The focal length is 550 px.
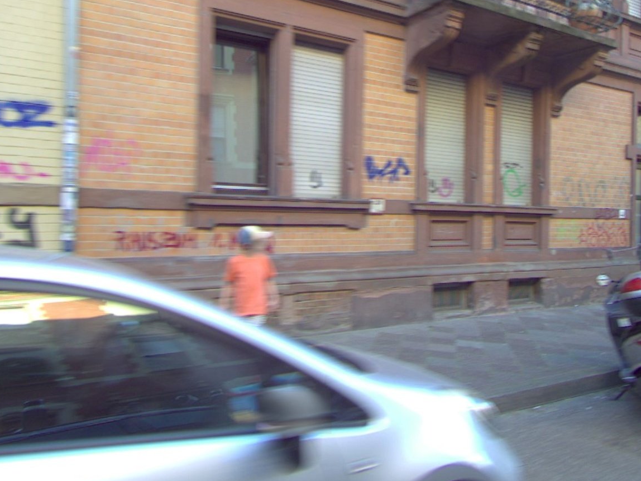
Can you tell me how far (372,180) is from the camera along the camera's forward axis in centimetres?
706

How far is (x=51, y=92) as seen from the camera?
4.99m

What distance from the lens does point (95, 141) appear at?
5.23m

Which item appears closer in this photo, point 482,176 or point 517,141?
point 482,176

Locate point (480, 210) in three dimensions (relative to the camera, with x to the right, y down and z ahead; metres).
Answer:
(2.37, -0.43, 8.24)

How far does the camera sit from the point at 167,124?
5592mm

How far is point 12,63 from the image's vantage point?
4.81 meters

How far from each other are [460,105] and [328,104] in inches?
93.2

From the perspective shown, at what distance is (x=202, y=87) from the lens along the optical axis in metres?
5.77

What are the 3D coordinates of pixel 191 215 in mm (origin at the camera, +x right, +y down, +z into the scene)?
(-1384, -257, 5820)

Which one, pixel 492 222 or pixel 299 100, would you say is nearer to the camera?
pixel 299 100

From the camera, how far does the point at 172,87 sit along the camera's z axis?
18.5ft

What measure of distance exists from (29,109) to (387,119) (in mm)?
4232

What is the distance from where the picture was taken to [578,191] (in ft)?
31.3

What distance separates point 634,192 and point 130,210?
975 centimetres

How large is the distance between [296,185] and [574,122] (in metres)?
5.54

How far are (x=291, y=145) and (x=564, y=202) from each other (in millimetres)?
5211

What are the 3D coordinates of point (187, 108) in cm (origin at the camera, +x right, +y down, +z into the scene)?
(-141, -134, 569)

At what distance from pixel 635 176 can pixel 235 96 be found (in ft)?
27.6

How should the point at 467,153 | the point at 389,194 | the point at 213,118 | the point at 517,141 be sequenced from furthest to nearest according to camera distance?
the point at 517,141 > the point at 467,153 > the point at 389,194 > the point at 213,118

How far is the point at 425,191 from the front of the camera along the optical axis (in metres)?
7.86

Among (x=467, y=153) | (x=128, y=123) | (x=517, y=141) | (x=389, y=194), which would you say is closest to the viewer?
(x=128, y=123)
